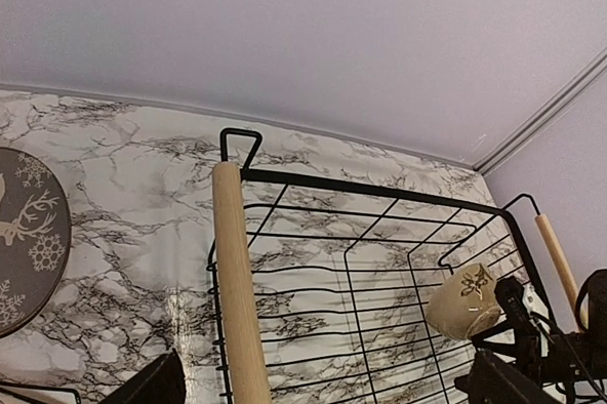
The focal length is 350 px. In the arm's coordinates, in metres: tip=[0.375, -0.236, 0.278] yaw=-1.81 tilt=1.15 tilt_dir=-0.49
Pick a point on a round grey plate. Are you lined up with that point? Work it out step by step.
Round grey plate: pixel (27, 202)
Spot straight below the gripper: (251, 392)
Error right in the picture ≈ -0.221 m
Error up in the picture ≈ 0.150 m
Picture right, in the arm's axes = (cos(yaw), sin(yaw)) = (cos(-1.81), sin(-1.81)) = (-0.237, -0.972)
Picture up, in the arm's axes = (-sin(yaw), cos(yaw)) = (0.972, -0.237)
Move = error right × picture right + error up × picture up = -0.221 × (-0.237, -0.972) + 0.150 × (0.972, -0.237) = (0.198, 0.179) m
Target = tip + move = (0.375, -0.236) + (0.198, 0.179) = (0.573, -0.057) m
Distance to move = √(0.198² + 0.179²) = 0.267 m
Lined up (within 0.02 m)? 0.267 ≥ 0.02, so no
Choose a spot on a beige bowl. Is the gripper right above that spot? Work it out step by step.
Beige bowl: pixel (462, 308)
Spot straight below the gripper: (251, 392)
Error right in the picture ≈ 0.303 m
Error up in the picture ≈ 0.119 m
Picture right, in the arm's axes = (cos(yaw), sin(yaw)) = (cos(-1.81), sin(-1.81)) = (-0.237, -0.972)
Picture up, in the arm's axes = (-sin(yaw), cos(yaw)) = (0.972, -0.237)
Move = error right × picture right + error up × picture up = 0.303 × (-0.237, -0.972) + 0.119 × (0.972, -0.237) = (0.044, -0.323) m
Target = tip + move = (0.375, -0.236) + (0.044, -0.323) = (0.419, -0.559) m
Distance to move = √(0.044² + (-0.323)²) = 0.326 m
Lined up (within 0.02 m)? 0.326 ≥ 0.02, so no
